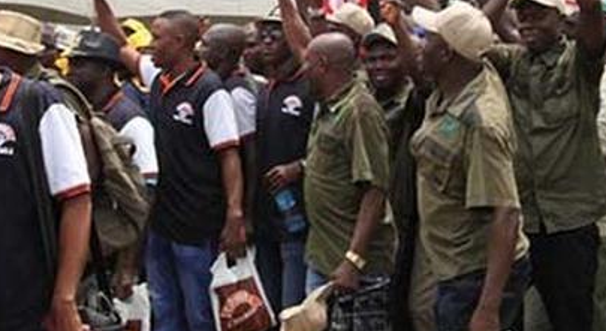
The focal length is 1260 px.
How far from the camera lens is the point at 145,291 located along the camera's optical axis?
6672 millimetres

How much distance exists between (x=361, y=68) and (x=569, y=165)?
4.09 ft

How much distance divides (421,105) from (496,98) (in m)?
1.18

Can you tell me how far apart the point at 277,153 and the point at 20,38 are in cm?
193

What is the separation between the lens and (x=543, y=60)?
530 cm

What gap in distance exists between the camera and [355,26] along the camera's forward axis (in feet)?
21.8

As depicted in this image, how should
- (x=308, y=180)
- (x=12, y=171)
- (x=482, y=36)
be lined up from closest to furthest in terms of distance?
1. (x=12, y=171)
2. (x=482, y=36)
3. (x=308, y=180)

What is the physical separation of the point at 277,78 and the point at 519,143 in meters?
1.78

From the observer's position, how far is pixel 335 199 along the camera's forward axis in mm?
5566

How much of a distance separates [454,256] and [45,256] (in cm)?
160

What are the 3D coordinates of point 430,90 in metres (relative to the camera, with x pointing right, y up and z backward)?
(0.58, 0.34, -5.75)

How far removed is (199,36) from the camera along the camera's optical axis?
6.91 m

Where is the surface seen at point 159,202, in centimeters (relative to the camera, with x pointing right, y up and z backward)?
(-76, -20, -676)

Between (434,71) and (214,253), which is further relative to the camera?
(214,253)

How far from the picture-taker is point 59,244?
405 cm

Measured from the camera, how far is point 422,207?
499 cm

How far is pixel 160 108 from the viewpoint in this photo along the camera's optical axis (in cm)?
674

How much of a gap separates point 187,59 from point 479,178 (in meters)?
2.47

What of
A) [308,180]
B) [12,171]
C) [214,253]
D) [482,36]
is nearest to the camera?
[12,171]

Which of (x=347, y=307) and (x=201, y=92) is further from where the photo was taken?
(x=201, y=92)

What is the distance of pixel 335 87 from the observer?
5.58 m

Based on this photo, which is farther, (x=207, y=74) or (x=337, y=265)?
(x=207, y=74)

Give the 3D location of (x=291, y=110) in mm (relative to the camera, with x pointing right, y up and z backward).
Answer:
(-62, 288, -6577)
